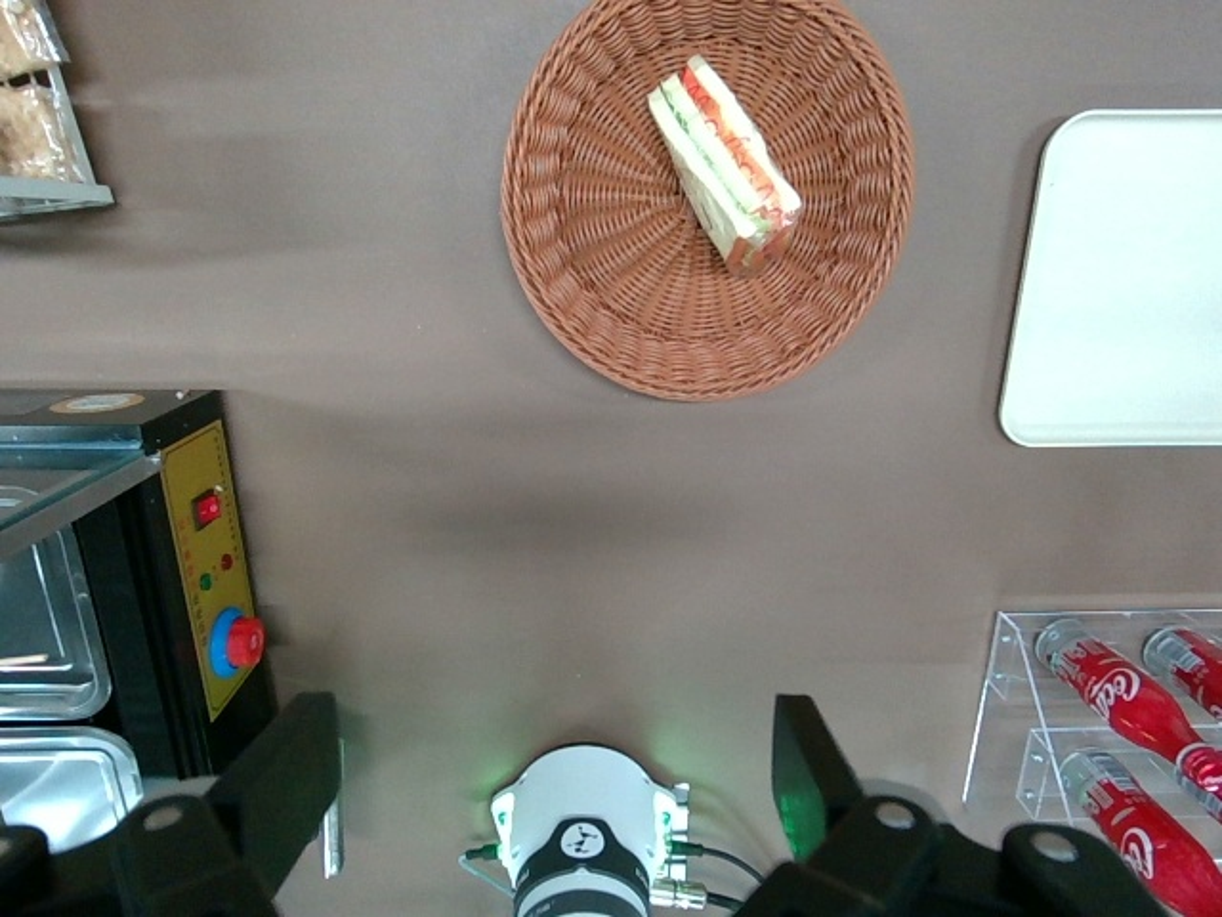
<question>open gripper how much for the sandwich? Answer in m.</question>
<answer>~0.060 m</answer>
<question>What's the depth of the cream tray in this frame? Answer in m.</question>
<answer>~0.607 m</answer>
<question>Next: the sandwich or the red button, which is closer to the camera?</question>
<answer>the sandwich</answer>
